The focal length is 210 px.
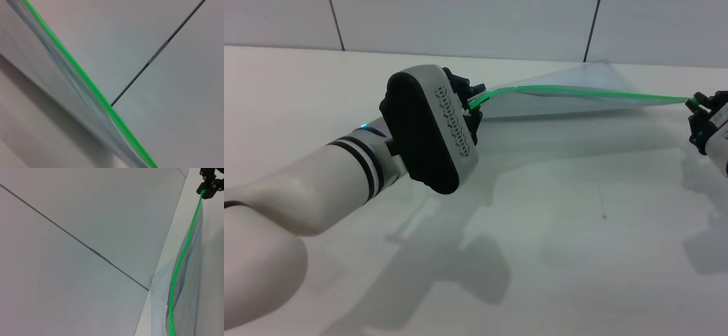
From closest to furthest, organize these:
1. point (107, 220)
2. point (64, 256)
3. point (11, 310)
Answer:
point (11, 310), point (64, 256), point (107, 220)

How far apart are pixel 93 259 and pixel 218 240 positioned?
247mm

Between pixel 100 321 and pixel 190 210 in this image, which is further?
pixel 190 210

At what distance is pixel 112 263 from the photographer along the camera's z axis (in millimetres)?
465

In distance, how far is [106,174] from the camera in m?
0.509

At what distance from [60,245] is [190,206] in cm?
36.5

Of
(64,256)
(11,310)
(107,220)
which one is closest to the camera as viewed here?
(11,310)

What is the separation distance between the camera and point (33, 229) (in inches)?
15.28

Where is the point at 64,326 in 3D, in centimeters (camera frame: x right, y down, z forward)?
(-8.0, 13.1, 38.0)

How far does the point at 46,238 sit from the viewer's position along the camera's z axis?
1.302 feet

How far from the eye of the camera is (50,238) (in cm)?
40.1

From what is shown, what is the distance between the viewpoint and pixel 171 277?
1.511 feet

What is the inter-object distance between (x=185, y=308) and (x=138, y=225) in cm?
23.1

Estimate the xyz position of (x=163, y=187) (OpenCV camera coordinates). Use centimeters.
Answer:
(15.3, -18.7, 61.4)

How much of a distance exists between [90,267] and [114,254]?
0.069 meters

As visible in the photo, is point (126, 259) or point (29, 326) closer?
point (29, 326)

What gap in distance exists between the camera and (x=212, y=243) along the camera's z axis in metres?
0.423

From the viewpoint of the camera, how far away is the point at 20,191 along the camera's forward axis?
0.387m

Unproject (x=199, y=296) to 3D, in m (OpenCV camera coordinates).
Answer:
(0.155, 0.076, 0.372)

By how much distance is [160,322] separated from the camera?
412 millimetres

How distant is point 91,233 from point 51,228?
86mm

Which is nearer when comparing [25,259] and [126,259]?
[25,259]
